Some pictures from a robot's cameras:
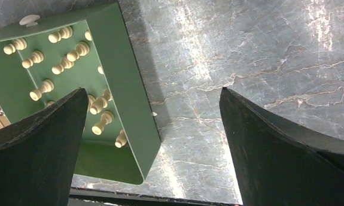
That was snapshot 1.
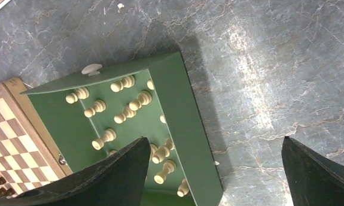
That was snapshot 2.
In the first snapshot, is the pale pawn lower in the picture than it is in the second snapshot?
no
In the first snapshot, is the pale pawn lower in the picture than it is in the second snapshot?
no
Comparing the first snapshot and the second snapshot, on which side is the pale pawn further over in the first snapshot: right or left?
left
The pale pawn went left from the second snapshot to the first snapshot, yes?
yes
